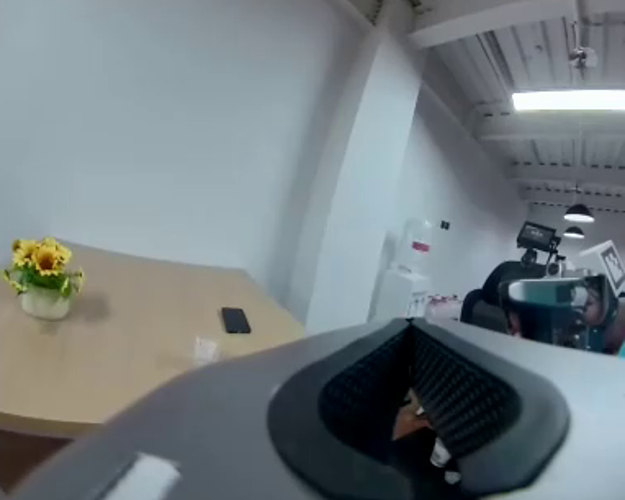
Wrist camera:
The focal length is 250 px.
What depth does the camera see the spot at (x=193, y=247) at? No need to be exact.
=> Approximately 1.3 metres.
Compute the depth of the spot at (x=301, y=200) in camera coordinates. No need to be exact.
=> Approximately 1.6 metres.
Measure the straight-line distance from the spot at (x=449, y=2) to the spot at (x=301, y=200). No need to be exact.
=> Approximately 1.8 metres.
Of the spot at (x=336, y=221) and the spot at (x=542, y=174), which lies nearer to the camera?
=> The spot at (x=336, y=221).
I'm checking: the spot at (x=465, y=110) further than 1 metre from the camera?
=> Yes.
